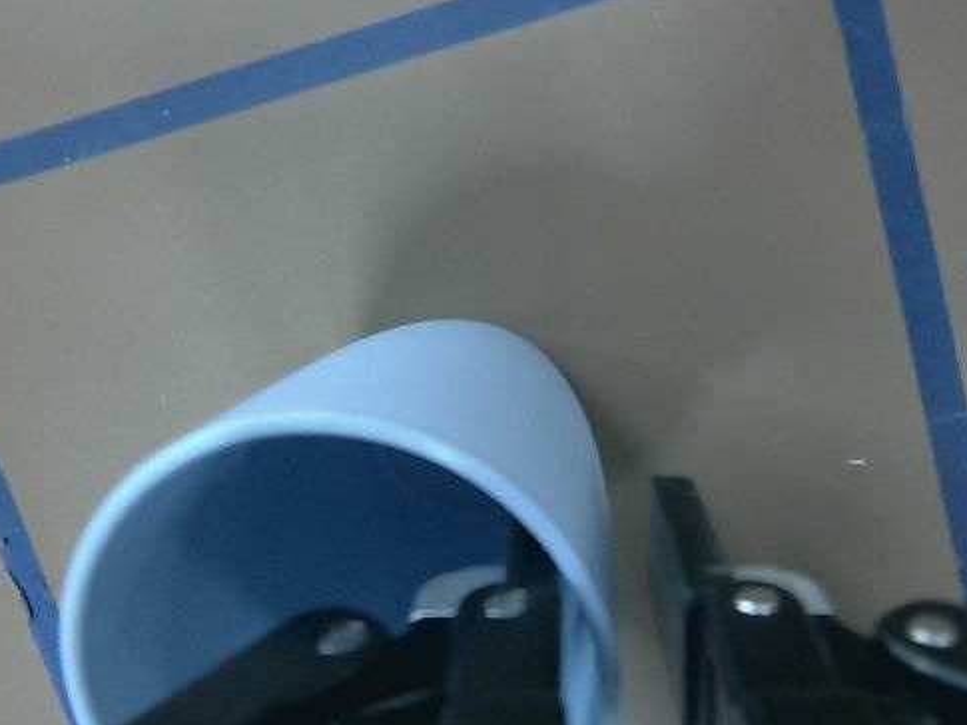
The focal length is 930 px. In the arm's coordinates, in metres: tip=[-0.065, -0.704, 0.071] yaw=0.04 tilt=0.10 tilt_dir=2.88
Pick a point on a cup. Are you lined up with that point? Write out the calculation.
Cup: pixel (383, 469)
Where the gripper would land: (605, 538)
Error right in the image ≈ -0.055 m
Error up in the image ≈ -0.010 m (measured parallel to the ground, though from here the point appears above the landing spot)
Image right, in the arm's axes = (cos(yaw), sin(yaw)) = (cos(0.04), sin(0.04)) = (0.999, 0.040)
Image up, in the arm's axes = (-sin(yaw), cos(yaw)) = (-0.040, 0.999)
Move = error right · image right + error up · image up = -0.055 · (0.999, 0.040) + (-0.010) · (-0.040, 0.999) = (-0.055, -0.012) m
Goal = tip + move = (-0.065, -0.704) + (-0.055, -0.012) = (-0.120, -0.716) m
Length of the move = √((-0.055)² + (-0.012)²) = 0.056 m
Lined up (within 0.02 m)? 0.056 ≥ 0.02, so no
